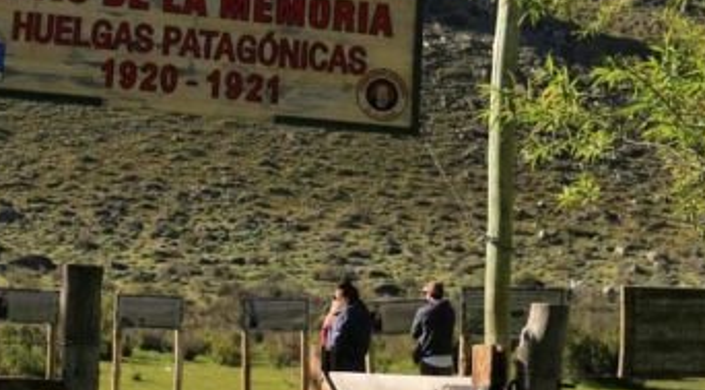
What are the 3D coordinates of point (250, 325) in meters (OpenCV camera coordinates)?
(-1.52, 1.94, 20.06)

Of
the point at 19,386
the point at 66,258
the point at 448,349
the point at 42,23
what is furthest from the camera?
the point at 66,258

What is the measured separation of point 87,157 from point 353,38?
4358 cm

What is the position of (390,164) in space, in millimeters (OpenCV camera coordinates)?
(1502, -1227, 54362)

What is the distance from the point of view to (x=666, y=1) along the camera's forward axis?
7321 mm

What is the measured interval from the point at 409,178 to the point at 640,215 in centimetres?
879

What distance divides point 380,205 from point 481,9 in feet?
86.5

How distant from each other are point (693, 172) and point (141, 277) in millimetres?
34661

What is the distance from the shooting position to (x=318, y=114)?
8780 millimetres

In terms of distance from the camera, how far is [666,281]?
44.6 m

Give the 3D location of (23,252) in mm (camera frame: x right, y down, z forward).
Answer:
(-10304, 1795, 41661)

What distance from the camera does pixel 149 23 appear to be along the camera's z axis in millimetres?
8514

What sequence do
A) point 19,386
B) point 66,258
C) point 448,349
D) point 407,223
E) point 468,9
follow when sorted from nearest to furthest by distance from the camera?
1. point 19,386
2. point 448,349
3. point 66,258
4. point 407,223
5. point 468,9

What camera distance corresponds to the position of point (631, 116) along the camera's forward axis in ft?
19.4

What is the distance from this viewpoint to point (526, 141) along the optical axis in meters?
6.53

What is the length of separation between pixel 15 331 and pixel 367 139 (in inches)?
1167

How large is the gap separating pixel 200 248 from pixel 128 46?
3667 centimetres

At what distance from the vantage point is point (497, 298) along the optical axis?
9301 millimetres

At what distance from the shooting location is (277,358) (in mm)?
29689

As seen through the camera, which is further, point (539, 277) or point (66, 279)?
point (539, 277)

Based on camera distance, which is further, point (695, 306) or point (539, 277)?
point (539, 277)

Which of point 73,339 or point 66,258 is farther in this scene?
point 66,258

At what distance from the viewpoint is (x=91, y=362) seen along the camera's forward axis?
5133 millimetres
